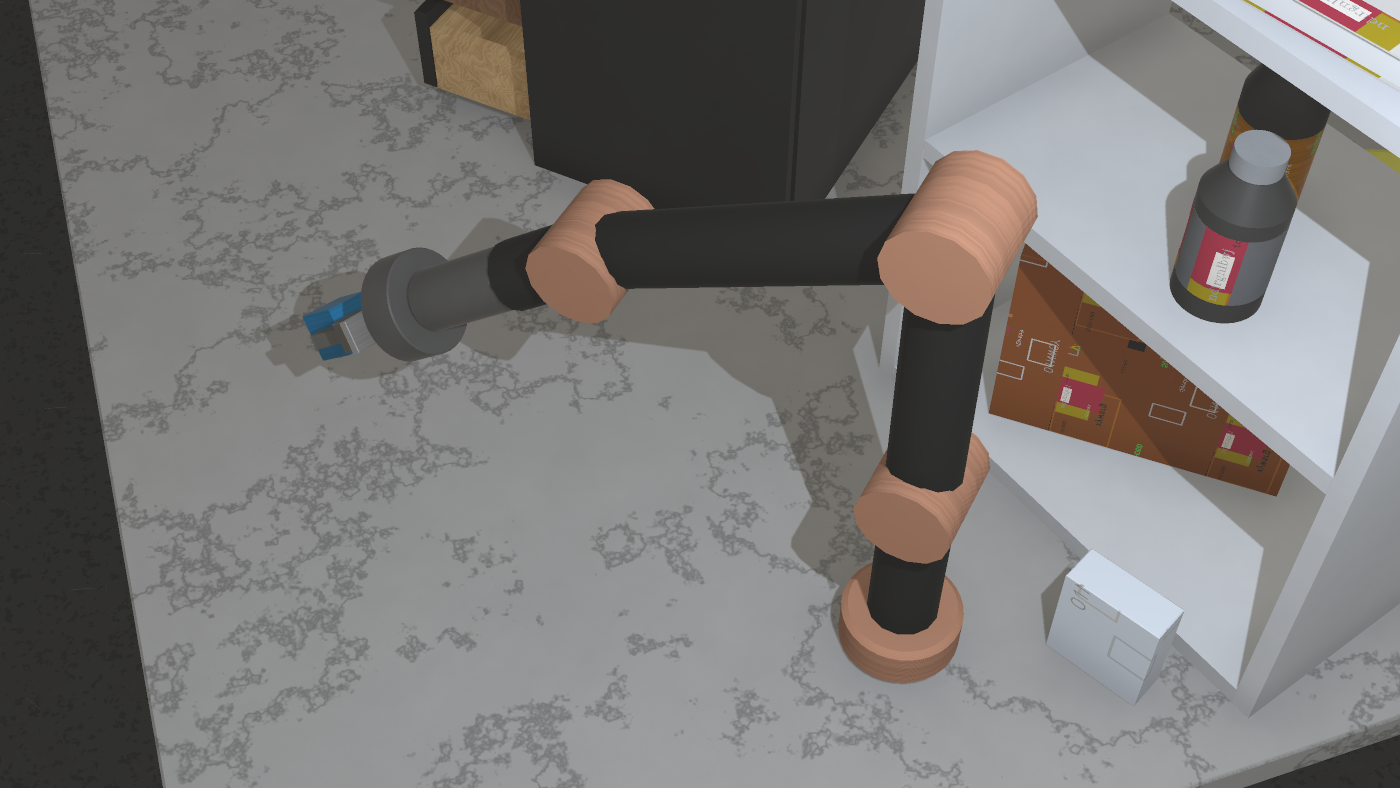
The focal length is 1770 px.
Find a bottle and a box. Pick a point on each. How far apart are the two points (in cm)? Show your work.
Bottle: at (1235, 231), depth ≈ 97.0 cm
Box: at (1113, 626), depth ≈ 109.2 cm
Gap across the image ≈ 23.5 cm
Depth gap = 109.2 - 97.0 = 12.2 cm
Distance = √(gap across the image² + depth gap²) = √(23.5² + 12.2²) = 26.5 cm
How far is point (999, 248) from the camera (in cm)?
85.7
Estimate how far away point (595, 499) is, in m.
1.231
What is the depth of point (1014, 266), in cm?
130.6
